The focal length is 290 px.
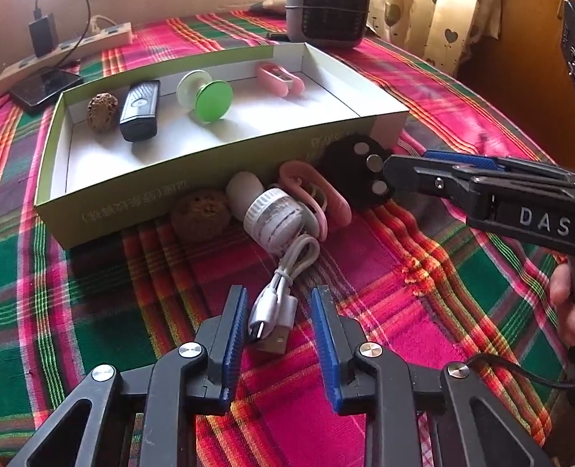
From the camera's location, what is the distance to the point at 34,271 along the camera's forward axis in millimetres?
118

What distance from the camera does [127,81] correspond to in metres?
0.197

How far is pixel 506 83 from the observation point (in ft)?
2.276

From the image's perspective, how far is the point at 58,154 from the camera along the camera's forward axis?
0.146m

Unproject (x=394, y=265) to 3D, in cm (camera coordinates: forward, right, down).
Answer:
(14.9, 5.7, 1.7)

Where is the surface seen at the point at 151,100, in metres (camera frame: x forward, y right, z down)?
(0.182, -0.100, -0.097)

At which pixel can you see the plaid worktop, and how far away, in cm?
[42, 300], 11.0 cm

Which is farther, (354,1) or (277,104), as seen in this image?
(354,1)

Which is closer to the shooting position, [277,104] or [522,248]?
[522,248]

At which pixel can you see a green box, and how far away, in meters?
(203, 173), 0.140 meters

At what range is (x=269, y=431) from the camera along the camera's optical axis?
0.315ft

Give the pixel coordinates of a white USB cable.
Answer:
(279, 300)

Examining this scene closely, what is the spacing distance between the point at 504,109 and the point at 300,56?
0.928 m

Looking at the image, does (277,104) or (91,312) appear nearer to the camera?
(91,312)

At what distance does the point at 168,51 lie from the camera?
0.300 m

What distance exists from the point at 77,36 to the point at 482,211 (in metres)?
0.680

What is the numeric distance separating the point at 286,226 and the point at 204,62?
19.1 cm

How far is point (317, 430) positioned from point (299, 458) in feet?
0.046

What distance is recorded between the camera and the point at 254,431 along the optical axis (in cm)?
9.5

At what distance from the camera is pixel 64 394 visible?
0.087 meters
